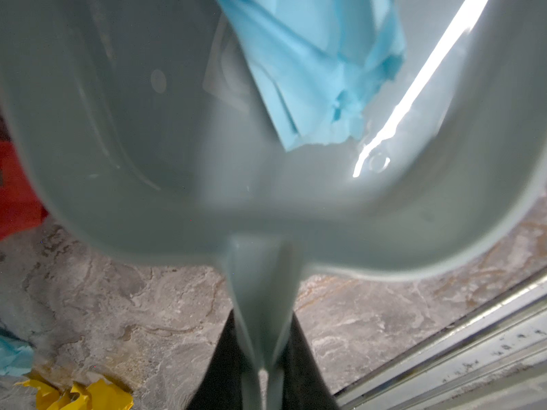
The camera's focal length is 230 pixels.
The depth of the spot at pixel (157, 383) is 0.216 m.
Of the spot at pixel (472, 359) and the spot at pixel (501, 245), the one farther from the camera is the spot at pixel (472, 359).
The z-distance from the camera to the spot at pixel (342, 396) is 0.193 m.
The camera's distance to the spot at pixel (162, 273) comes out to 0.126 m.
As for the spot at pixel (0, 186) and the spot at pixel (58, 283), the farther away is the spot at pixel (58, 283).
